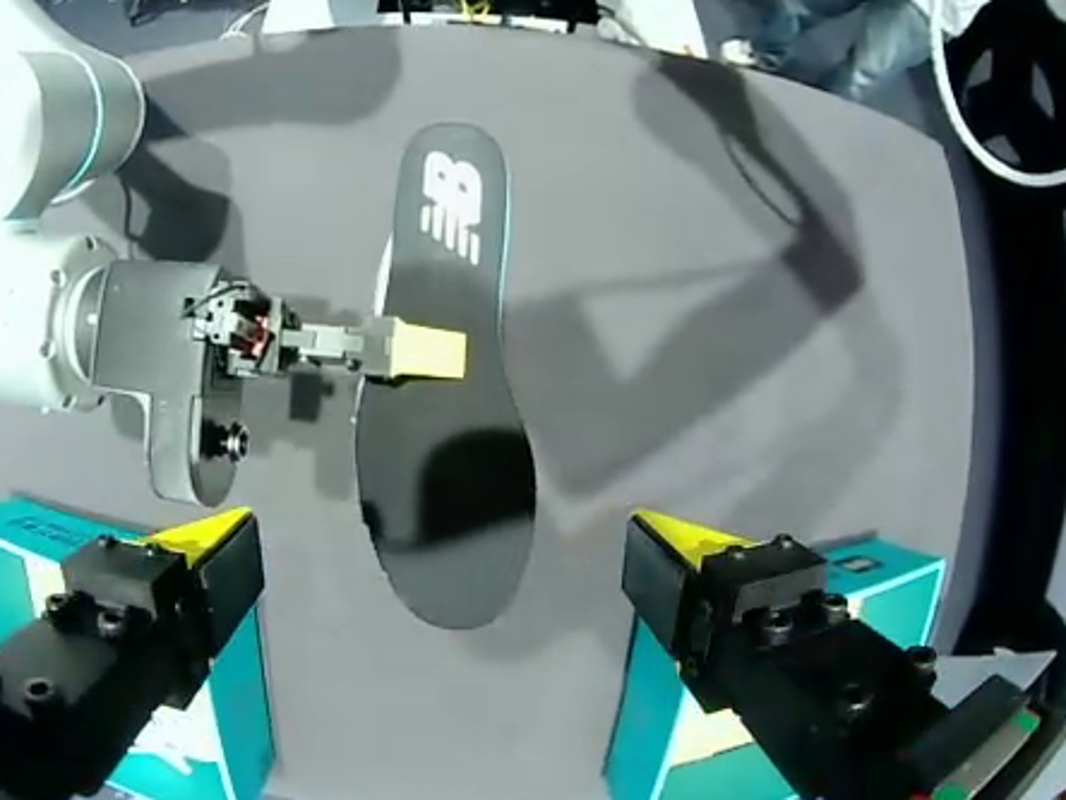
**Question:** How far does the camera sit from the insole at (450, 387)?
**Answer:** 24.3 centimetres.

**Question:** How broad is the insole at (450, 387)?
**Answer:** 6.8 centimetres.

